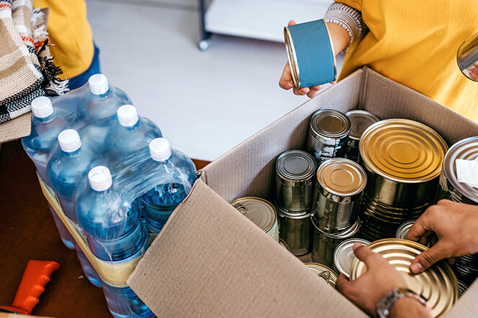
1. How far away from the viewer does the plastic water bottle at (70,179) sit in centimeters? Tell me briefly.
Depth: 76.9 cm.
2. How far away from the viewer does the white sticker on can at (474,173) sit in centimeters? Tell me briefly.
Depth: 78.2 cm.
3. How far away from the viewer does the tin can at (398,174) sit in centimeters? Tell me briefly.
Depth: 83.5 cm.
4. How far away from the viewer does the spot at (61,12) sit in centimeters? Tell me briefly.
Depth: 114.1 cm.
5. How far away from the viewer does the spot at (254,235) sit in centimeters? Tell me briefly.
Depth: 69.4 cm.
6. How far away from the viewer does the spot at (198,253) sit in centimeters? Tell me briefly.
Depth: 71.5 cm.
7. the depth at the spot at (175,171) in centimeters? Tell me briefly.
Depth: 75.1 cm.
